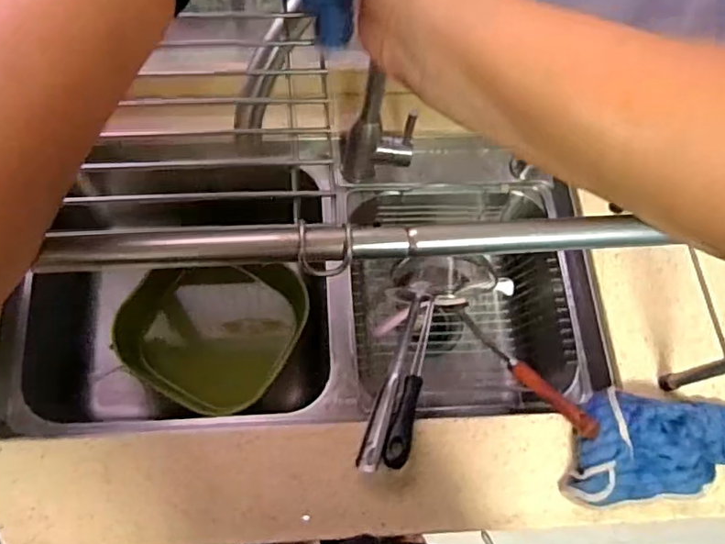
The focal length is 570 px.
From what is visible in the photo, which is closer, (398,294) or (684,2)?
(398,294)

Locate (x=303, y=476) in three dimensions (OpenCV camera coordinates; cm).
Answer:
(-6.7, 23.1, 63.9)

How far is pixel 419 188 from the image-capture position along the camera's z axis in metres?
0.878

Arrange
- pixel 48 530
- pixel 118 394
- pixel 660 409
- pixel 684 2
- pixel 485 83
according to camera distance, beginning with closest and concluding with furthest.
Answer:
pixel 485 83 < pixel 48 530 < pixel 660 409 < pixel 118 394 < pixel 684 2

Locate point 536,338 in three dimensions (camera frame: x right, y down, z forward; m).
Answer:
(0.258, 0.100, 0.869)

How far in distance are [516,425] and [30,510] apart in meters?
0.559

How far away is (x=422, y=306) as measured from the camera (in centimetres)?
80.7

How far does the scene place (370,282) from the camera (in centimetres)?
92.6

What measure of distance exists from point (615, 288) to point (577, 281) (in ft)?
0.188

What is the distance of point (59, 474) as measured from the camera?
60.5 cm

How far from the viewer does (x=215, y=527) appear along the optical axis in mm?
606

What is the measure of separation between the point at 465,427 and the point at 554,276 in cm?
28.4

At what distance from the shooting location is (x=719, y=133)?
0.648ft

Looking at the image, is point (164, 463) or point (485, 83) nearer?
point (485, 83)

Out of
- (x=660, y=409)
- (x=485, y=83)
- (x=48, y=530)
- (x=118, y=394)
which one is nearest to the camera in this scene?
(x=485, y=83)

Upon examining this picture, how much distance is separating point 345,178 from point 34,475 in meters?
0.558

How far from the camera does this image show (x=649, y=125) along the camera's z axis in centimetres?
20.8

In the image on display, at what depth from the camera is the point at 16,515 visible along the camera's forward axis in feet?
1.901

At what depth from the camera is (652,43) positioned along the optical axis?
0.204 meters

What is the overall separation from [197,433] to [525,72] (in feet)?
1.823

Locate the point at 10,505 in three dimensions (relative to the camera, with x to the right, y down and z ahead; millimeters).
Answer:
(-380, 252, 585)

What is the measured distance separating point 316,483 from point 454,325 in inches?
17.54

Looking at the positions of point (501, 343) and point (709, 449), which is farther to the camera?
point (501, 343)
